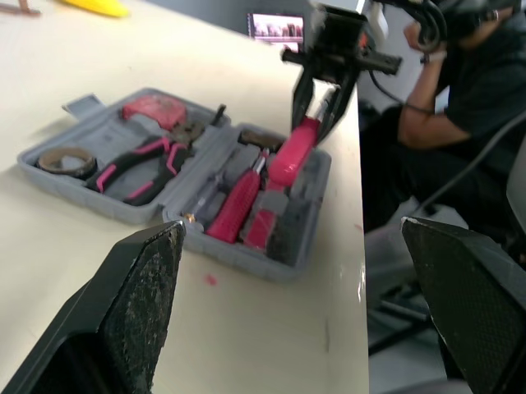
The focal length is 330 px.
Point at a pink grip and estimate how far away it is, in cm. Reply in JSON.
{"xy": [288, 163], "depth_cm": 24.6}
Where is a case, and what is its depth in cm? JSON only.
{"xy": [222, 159], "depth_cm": 32.8}
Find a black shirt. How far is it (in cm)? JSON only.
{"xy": [485, 77], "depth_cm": 82.9}
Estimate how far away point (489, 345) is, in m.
0.07
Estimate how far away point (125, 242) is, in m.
0.07
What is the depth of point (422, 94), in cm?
95.5
